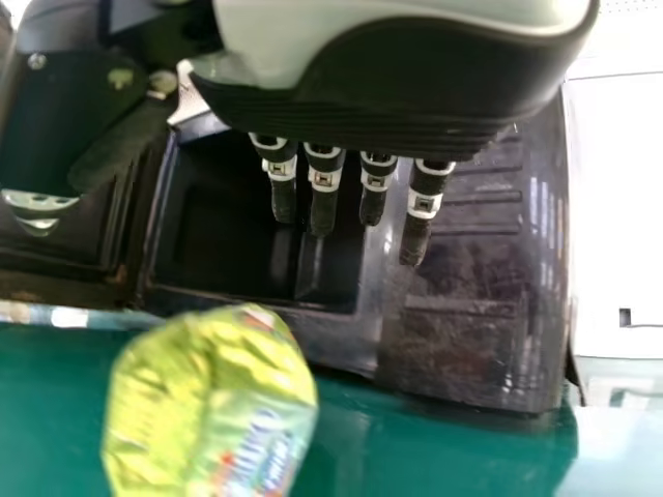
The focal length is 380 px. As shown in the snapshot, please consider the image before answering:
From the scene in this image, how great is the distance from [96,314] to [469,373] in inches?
15.13

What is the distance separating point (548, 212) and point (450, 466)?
0.130 m

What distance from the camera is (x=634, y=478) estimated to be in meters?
0.097

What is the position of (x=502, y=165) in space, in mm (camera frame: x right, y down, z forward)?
(86, -32, 195)

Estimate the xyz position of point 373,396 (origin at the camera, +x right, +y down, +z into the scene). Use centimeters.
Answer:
(1.7, 10.7, 22.1)

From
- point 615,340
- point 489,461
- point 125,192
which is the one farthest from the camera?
point 615,340

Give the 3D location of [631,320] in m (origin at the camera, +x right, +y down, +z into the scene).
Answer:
(0.491, 0.166, 0.524)

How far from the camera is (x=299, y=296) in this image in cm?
62.0

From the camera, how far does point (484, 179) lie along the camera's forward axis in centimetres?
20.0

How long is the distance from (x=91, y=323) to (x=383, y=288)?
0.335 m

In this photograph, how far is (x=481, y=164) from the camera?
0.662 ft

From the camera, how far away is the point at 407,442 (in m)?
0.152

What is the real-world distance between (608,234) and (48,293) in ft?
2.734

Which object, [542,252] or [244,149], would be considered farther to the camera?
[244,149]

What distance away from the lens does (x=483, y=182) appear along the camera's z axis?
20.0 centimetres

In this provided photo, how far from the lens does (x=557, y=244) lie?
6.84 inches

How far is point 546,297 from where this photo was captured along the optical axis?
0.561 ft

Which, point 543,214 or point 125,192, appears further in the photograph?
point 125,192

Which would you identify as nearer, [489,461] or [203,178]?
[489,461]

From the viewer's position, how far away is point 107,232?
35.5 cm

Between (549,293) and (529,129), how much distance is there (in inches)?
3.50

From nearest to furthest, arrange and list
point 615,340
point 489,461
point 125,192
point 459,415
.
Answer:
point 489,461
point 459,415
point 125,192
point 615,340

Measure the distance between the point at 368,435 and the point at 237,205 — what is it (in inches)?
15.92
